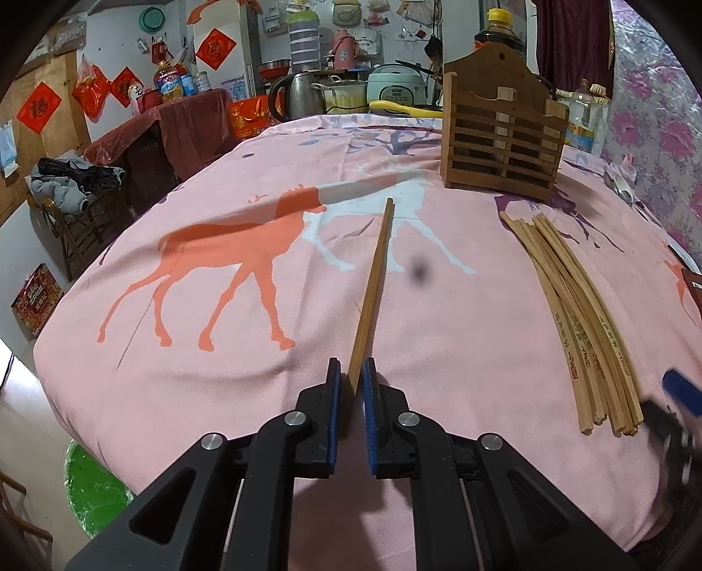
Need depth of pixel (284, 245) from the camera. Looks like 20.4 cm.
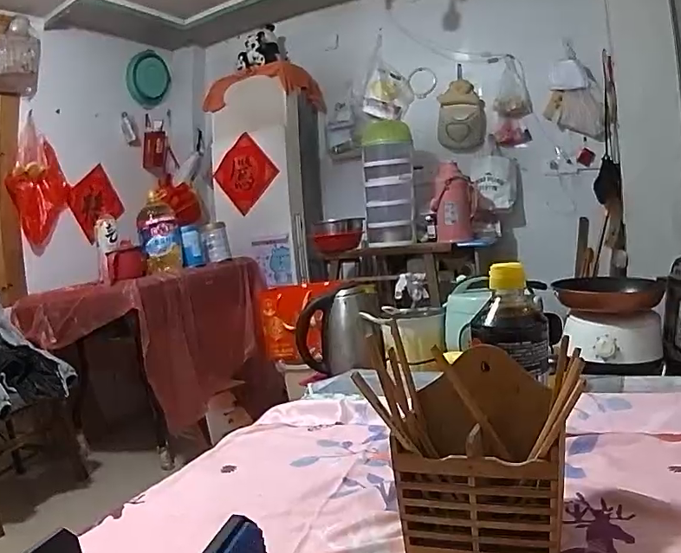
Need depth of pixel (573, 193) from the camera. Looks like 243.5 cm.
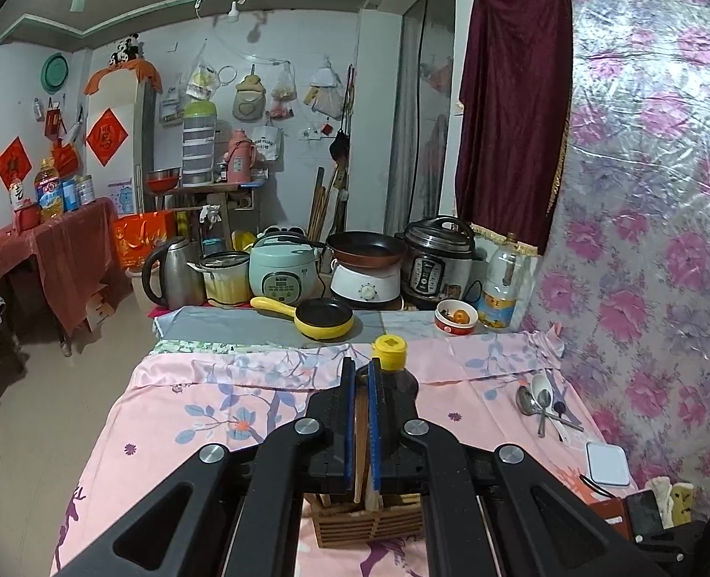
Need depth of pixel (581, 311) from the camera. Looks like 57.5 cm.
